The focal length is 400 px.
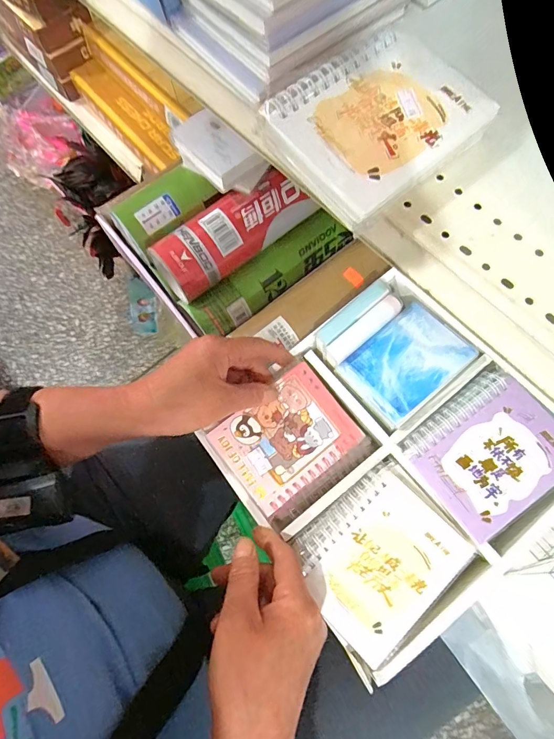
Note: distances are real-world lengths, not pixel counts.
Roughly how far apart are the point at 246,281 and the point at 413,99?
0.783 ft

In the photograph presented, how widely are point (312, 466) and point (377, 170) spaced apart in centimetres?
23.5

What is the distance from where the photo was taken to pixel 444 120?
236mm

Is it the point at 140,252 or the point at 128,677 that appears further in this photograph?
the point at 140,252

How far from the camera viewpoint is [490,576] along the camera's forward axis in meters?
0.307

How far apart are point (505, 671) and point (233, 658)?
25.2 cm

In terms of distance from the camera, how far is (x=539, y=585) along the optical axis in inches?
13.45

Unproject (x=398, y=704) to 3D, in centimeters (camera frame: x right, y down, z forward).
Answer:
(9.9, 27.3, 32.6)

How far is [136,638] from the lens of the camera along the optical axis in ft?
0.927

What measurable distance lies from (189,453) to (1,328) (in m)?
0.947

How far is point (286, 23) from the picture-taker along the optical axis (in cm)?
23.6

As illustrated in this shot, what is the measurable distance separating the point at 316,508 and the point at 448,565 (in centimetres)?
10.8

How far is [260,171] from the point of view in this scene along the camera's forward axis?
1.290 ft

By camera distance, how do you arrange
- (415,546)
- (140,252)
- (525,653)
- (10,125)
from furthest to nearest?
1. (10,125)
2. (140,252)
3. (525,653)
4. (415,546)

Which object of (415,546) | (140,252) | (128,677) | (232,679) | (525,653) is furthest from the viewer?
(140,252)

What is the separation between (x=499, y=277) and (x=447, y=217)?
0.159 ft

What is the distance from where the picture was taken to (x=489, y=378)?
1.128 feet

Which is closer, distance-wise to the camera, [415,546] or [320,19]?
[320,19]

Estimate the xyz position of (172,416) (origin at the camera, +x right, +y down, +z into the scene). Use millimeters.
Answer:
(-78, 35, 297)

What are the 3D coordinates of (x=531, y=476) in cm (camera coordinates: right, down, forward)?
(20.1, 8.4, 31.5)

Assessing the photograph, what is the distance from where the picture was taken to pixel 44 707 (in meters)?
0.211

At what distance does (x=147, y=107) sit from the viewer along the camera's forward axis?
50.6 cm

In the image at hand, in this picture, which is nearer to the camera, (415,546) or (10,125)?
(415,546)
